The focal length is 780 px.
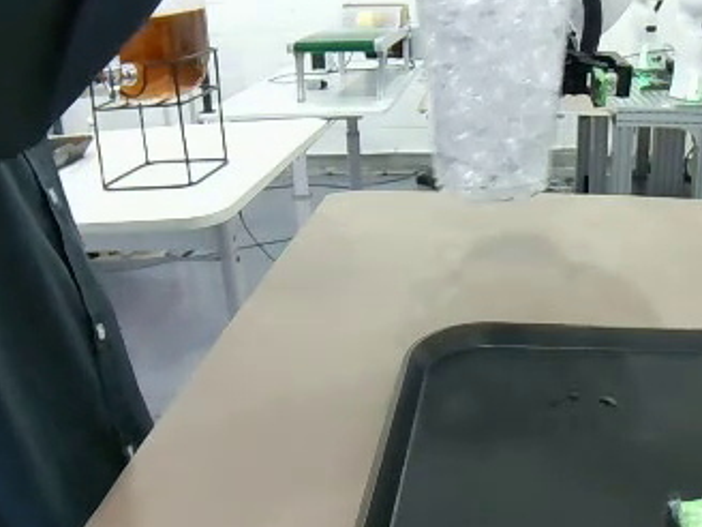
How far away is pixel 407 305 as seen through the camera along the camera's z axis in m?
0.619

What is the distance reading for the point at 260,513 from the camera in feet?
1.302

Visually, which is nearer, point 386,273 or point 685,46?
point 386,273

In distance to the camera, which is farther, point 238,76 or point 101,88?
point 238,76

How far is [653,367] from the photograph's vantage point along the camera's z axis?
19.68 inches

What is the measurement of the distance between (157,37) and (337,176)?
2.957 m

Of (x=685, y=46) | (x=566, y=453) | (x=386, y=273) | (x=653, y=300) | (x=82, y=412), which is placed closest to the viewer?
(x=566, y=453)

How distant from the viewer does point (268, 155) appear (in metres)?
1.135

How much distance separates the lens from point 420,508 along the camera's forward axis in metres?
0.391

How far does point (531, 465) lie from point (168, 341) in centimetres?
232.9

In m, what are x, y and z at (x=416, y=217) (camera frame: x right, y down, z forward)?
(0.068, -0.049, 0.817)

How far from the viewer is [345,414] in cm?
48.1

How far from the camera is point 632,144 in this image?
2.514m

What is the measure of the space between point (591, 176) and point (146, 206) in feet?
7.312

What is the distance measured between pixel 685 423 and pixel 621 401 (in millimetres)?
46

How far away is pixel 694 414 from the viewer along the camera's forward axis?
444 millimetres

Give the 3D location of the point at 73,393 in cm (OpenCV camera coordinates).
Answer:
(-17.5, 7.9, 46.3)

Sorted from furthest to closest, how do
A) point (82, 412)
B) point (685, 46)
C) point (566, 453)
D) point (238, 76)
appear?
point (238, 76), point (685, 46), point (82, 412), point (566, 453)

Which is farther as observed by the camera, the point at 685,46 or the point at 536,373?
the point at 685,46

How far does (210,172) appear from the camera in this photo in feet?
3.498

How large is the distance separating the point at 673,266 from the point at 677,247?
51 mm

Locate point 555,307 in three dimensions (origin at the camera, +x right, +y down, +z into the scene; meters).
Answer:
(0.162, 0.034, 0.601)

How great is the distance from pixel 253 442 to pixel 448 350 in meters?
0.159
